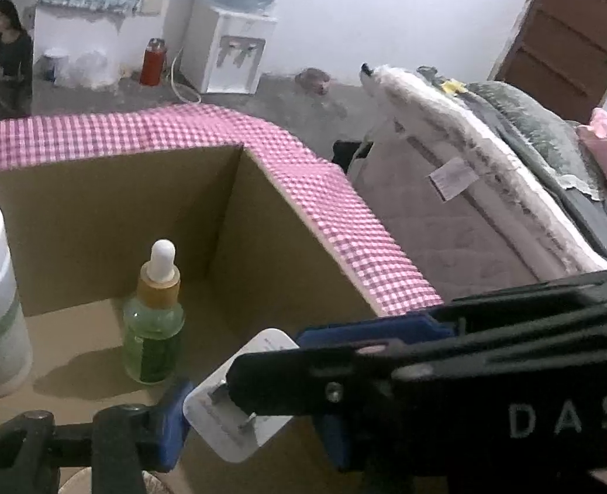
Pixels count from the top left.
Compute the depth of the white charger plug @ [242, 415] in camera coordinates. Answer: Approximately 4.7 inches.
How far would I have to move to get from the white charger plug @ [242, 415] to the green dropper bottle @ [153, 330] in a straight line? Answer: Somewhere around 4.1 inches.
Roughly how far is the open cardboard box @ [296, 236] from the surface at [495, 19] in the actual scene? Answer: That's roughly 115.3 inches.
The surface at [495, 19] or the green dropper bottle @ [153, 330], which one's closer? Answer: The green dropper bottle @ [153, 330], by the look of it.
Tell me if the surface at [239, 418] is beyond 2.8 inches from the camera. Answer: Yep
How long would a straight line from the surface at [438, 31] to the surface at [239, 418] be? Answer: Roughly 103.9 inches.
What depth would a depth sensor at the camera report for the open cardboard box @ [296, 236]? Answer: Depth: 8.7 inches.
